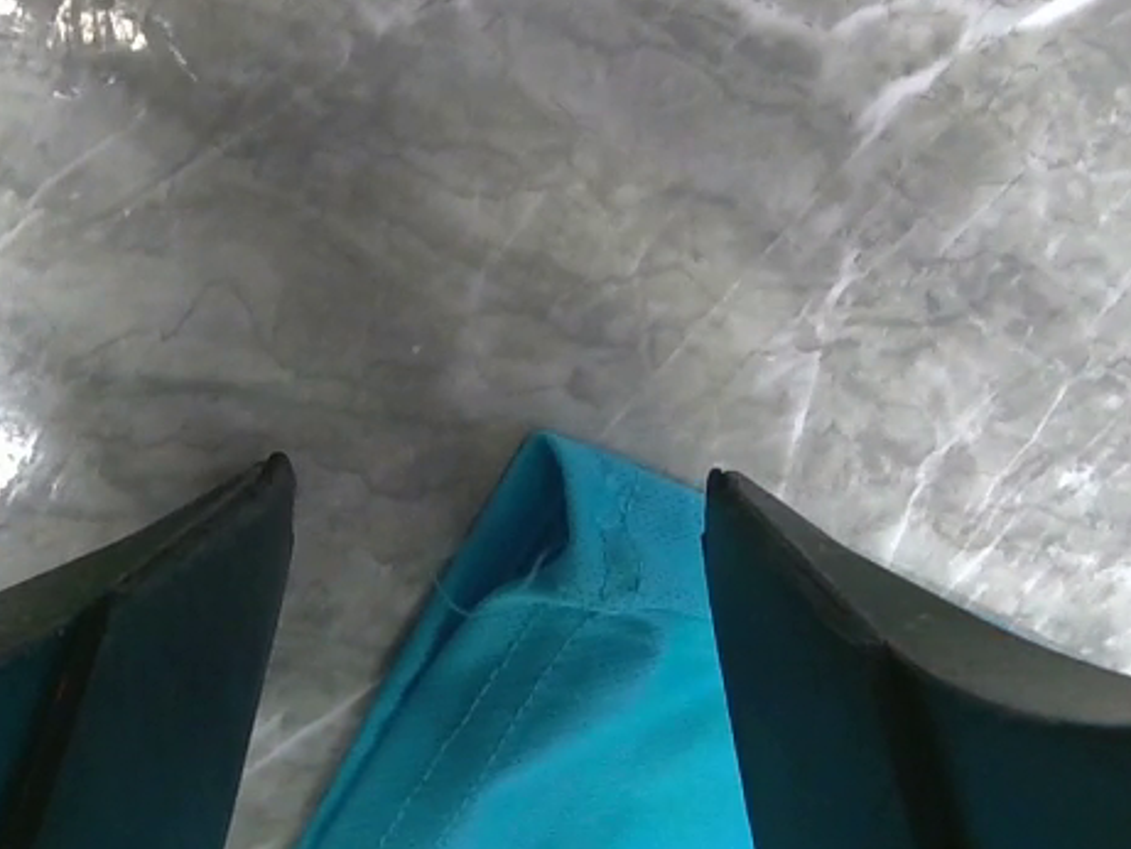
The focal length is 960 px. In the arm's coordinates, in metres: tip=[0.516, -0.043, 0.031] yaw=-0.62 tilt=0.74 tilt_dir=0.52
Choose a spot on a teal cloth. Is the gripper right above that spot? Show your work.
Teal cloth: pixel (533, 796)
Going straight down, the gripper lands at: (469, 459)
Offset right in the picture ~ 0.013 m
Offset up in the picture ~ -0.068 m
Picture right, in the arm's axes = (cos(yaw), sin(yaw)) = (cos(-0.62), sin(-0.62)) = (0.814, -0.581)
Picture up, in the arm's axes = (-sin(yaw), cos(yaw)) = (0.581, 0.814)
Move = offset right * picture right + offset up * picture up = 0.013 * (0.814, -0.581) + (-0.068) * (0.581, 0.814) = (-0.029, -0.063) m
Goal = tip + move = (0.516, -0.043) + (-0.029, -0.063) = (0.487, -0.106) m
Distance to move = sqrt((-0.029)**2 + (-0.063)**2) = 0.069 m
Lined up (within 0.02 m)? 0.069 >= 0.02, so no
